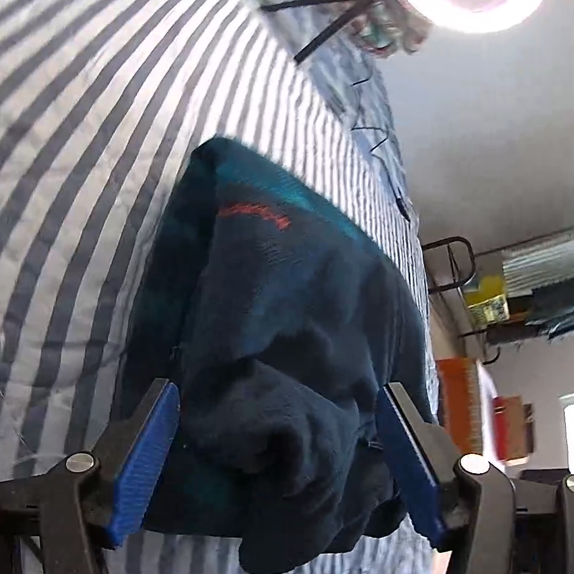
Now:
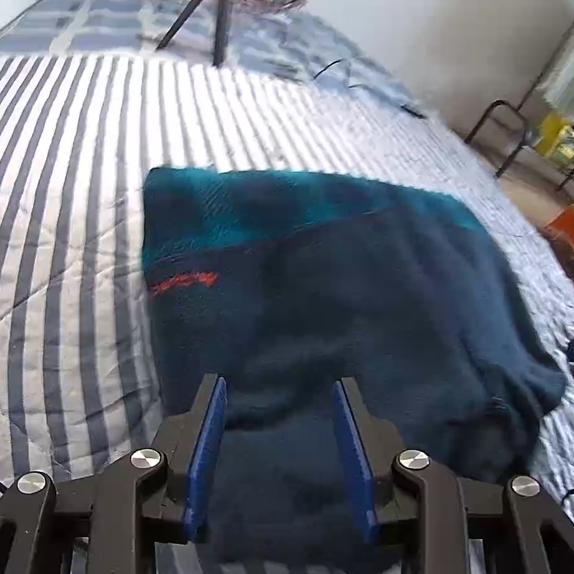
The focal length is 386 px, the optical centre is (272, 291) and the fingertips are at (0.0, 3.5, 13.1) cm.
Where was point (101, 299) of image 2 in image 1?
[111, 225]
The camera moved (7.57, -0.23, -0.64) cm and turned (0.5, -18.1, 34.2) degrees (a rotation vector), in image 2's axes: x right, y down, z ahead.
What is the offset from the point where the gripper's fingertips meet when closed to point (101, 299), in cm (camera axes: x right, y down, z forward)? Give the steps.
Same point in image 1: (111, 225)
Lens distortion: significant, but it mostly cancels in the depth
With the camera's turn undone = (111, 225) rotated by (-0.5, 18.1, -34.2) degrees = (228, 293)
Parallax in x = 228 - 101 = 127 px
Pixels from centre = 228 - 272 = -44 px
Depth = (focal length · move right - pixels from centre · move ahead) / parallax = (386 · 7.57 - (-44) · (-0.64)) / 127 = (2922.02 - 28.16) / 127 = 2893.86 / 127 = 22.8 cm
Right of the camera ≈ -10.8 cm
Down from the camera ≈ 0.5 cm
Offset = (right, down, depth) - fingertips = (-10.8, 0.5, 22.8) - (0.0, 3.5, 13.1) = (-10.8, -3.0, 9.7) cm
Would closing now pinch that exact spot? no
